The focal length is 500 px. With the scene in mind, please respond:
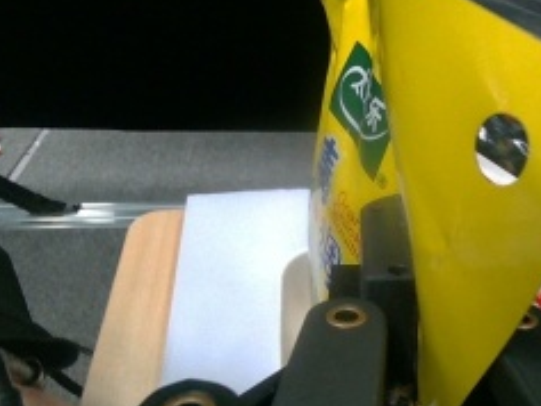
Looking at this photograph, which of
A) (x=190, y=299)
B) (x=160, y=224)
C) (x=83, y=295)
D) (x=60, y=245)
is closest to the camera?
(x=190, y=299)

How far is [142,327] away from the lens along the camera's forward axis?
1.256ft

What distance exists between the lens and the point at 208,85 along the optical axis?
4.430 feet

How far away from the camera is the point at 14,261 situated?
132.4 cm

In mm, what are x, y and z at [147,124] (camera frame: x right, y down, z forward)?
(-327, -214, 1435)

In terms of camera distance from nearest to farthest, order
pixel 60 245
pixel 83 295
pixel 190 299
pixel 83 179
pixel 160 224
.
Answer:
pixel 190 299, pixel 160 224, pixel 83 295, pixel 60 245, pixel 83 179

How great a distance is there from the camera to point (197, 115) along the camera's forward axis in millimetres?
1415

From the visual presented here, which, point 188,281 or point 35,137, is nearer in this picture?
point 188,281

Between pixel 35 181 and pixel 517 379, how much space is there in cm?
164.5

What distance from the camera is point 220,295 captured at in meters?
0.381

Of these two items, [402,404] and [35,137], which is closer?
[402,404]

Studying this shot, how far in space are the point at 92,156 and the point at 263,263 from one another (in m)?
1.339

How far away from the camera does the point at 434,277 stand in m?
0.069

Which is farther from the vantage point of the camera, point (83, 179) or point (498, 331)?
point (83, 179)

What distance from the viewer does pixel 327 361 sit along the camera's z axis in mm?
62

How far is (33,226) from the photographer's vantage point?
4.626 ft

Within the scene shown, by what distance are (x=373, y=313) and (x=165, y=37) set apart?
4.195ft

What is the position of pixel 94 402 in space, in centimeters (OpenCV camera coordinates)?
(-11.2, 13.1, 34.2)

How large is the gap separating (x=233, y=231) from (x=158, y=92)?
1008mm

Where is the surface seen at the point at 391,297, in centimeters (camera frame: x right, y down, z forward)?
(1.9, 1.5, 7.6)

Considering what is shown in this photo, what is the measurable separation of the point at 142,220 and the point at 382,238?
1.368 ft

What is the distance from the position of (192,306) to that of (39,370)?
14.6cm

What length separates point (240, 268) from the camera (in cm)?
40.0
